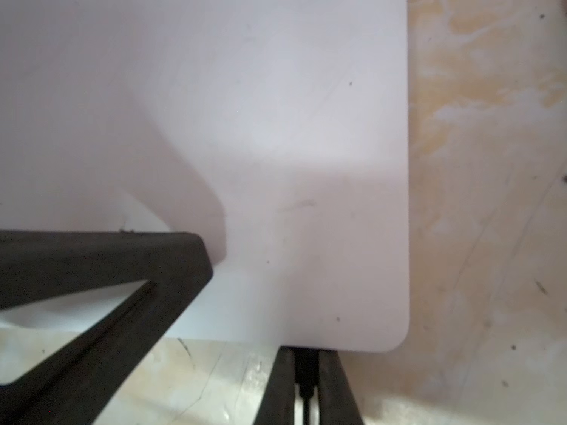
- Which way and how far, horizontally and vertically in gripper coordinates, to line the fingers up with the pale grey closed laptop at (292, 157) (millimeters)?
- The sideways and vertical offset from the gripper's axis to the pale grey closed laptop at (292, 157) is 4 millimeters left and 69 millimeters up.
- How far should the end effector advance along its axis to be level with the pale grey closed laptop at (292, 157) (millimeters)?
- Close to 20 millimeters.
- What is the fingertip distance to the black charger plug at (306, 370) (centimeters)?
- About 0.7 centimeters from the black charger plug at (306, 370).
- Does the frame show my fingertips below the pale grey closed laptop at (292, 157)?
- Yes.
